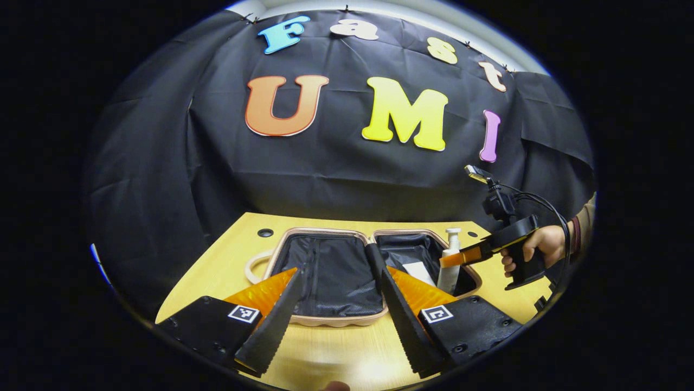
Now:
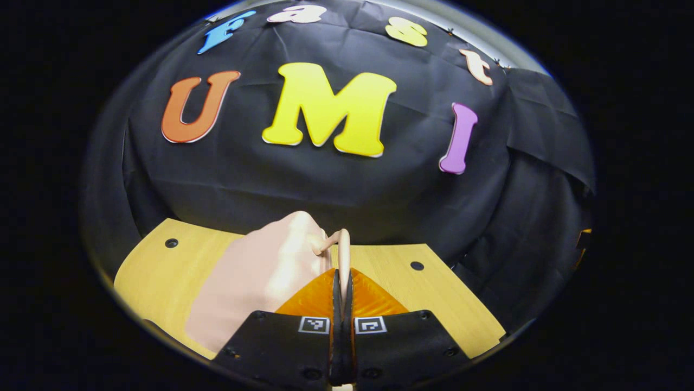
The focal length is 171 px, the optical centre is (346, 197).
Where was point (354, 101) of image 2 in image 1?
[424, 111]
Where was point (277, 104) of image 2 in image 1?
[371, 109]
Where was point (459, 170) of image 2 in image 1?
[492, 159]
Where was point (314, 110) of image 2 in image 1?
[399, 116]
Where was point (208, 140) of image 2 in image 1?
[306, 135]
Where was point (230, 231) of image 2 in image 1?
[322, 218]
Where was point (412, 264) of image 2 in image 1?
[468, 233]
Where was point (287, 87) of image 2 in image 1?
[377, 96]
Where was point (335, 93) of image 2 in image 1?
[411, 104]
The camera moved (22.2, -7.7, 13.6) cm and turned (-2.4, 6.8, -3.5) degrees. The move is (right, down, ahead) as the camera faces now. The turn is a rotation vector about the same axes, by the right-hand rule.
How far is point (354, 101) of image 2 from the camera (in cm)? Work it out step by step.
Same point in image 1: (424, 111)
Lens distortion: too large to triangulate
Estimated depth: about 38.7 cm
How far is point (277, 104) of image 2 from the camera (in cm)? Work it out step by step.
Same point in image 1: (371, 109)
Lens distortion: too large to triangulate
Estimated depth: about 35.6 cm
